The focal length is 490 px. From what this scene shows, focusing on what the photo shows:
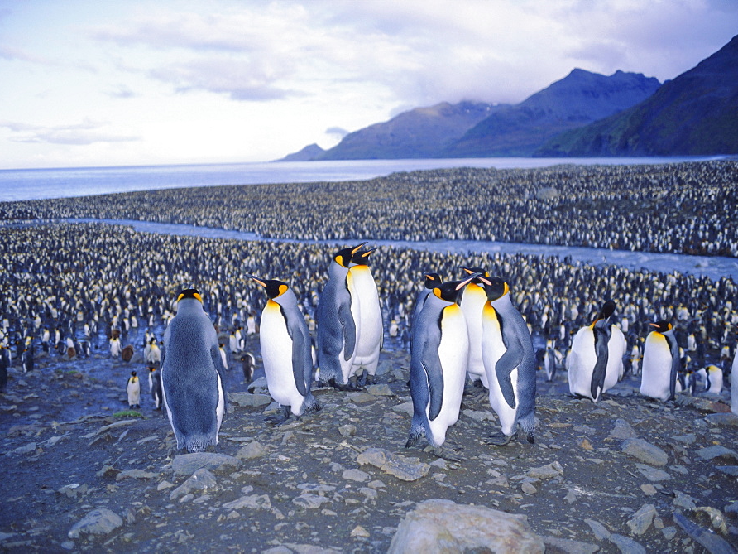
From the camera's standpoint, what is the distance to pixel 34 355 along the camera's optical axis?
9456 mm

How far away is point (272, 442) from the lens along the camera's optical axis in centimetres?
413

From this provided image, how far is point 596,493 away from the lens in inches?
136

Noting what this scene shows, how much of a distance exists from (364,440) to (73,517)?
82.3 inches

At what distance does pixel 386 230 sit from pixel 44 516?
2314 cm

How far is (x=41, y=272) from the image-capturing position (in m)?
17.6

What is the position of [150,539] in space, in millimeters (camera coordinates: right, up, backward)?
(-1257, -1515, -2862)

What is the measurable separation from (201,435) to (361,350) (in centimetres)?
212

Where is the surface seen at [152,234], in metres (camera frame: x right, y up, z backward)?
(-11.57, 2.26, -26.56)

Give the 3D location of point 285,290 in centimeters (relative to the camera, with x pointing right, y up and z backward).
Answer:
(-79, -13, -471)

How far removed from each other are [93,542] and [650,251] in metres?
20.3

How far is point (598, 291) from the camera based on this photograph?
1247cm

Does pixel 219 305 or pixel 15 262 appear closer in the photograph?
pixel 219 305

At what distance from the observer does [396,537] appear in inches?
103

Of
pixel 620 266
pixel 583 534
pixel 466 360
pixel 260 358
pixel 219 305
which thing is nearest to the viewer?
pixel 583 534

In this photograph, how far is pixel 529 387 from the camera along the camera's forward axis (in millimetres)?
4102

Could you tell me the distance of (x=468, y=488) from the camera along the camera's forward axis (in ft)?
11.3

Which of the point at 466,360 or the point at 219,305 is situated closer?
the point at 466,360

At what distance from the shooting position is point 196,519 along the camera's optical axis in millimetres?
3048

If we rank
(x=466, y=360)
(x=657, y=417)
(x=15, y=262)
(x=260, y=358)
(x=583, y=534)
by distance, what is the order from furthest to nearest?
(x=15, y=262)
(x=260, y=358)
(x=657, y=417)
(x=466, y=360)
(x=583, y=534)

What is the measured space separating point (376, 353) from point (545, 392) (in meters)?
3.08

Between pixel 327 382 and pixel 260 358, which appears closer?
pixel 327 382

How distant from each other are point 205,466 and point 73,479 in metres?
1.15
